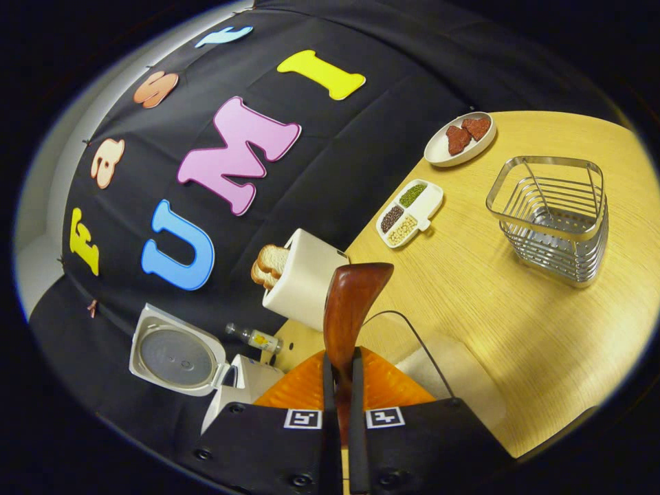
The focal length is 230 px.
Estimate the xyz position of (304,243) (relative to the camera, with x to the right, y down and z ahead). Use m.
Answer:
(-0.055, -0.011, 0.468)

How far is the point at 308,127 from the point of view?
583mm

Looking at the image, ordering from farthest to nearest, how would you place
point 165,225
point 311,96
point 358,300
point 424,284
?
point 165,225
point 311,96
point 424,284
point 358,300

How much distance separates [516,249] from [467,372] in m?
0.153

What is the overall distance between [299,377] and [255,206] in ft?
2.136

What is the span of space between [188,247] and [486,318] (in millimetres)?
851

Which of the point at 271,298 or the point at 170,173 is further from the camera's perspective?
the point at 170,173

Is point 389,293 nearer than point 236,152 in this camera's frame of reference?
Yes

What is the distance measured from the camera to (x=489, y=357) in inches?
5.82

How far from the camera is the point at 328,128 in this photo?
59.1 cm

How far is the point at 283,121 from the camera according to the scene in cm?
56.6

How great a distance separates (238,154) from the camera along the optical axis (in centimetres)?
59.1

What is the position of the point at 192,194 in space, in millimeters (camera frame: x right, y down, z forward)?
(-467, -202, 620)

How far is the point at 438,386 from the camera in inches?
6.57

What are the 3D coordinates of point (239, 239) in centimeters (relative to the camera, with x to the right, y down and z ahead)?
(-30.5, -3.1, 70.1)

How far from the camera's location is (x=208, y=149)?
0.569 m

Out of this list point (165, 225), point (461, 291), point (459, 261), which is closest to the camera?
point (461, 291)

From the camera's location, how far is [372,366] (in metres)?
0.106

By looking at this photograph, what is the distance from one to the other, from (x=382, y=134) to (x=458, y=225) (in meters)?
0.492

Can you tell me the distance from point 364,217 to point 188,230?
0.618 metres

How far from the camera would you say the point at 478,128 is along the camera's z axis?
310 millimetres

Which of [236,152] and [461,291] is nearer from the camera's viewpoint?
[461,291]

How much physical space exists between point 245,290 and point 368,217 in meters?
0.552
